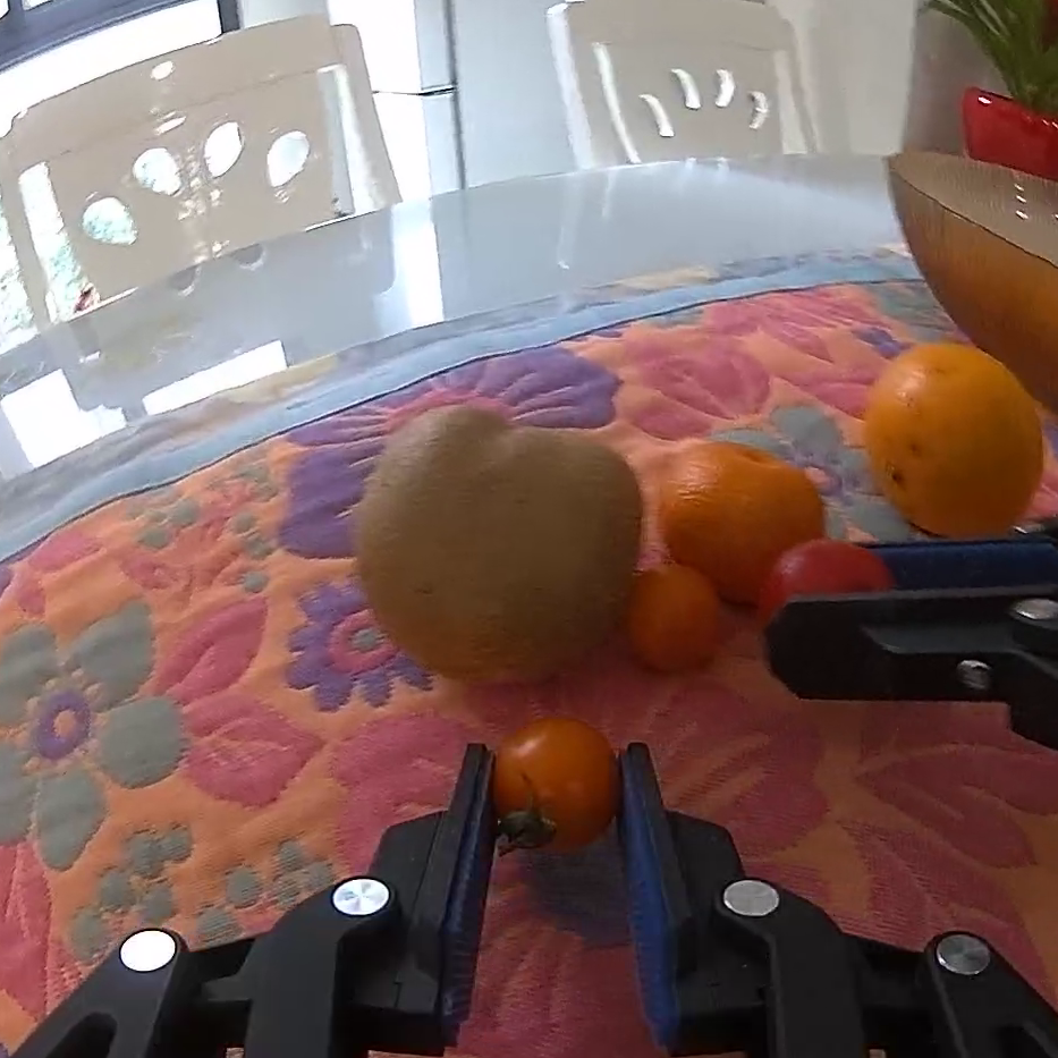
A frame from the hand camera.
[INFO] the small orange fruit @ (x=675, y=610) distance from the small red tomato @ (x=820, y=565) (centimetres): 3
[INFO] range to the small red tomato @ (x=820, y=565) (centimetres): 12
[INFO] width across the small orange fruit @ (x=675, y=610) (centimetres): 2
